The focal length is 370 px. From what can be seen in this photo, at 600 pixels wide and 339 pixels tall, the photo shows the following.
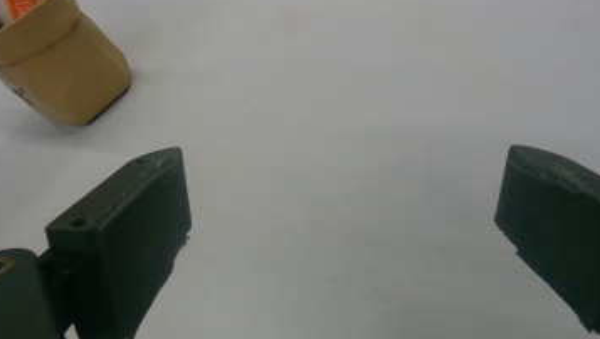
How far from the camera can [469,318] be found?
0.437ft

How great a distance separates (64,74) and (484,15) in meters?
0.274

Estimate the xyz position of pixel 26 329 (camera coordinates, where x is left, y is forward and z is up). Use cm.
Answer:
(3.7, 5.1, -2.1)

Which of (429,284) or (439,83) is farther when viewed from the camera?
(439,83)

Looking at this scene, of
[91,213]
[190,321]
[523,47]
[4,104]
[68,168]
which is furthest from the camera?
[4,104]

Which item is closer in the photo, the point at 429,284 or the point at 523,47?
the point at 429,284

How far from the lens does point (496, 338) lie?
127 mm

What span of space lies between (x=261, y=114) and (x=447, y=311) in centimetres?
15.0

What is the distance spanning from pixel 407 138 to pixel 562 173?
0.380 ft

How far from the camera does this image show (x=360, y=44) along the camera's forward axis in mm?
244

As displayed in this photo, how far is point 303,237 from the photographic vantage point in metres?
0.172

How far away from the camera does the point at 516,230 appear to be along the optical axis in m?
0.087

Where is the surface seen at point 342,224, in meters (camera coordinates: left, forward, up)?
(-0.020, 0.170, -0.025)

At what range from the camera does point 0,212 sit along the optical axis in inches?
9.41

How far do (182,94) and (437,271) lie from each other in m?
0.204

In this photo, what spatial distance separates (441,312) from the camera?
137 millimetres

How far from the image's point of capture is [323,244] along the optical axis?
167 mm

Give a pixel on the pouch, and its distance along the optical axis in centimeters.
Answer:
(51, 57), 23.2 centimeters
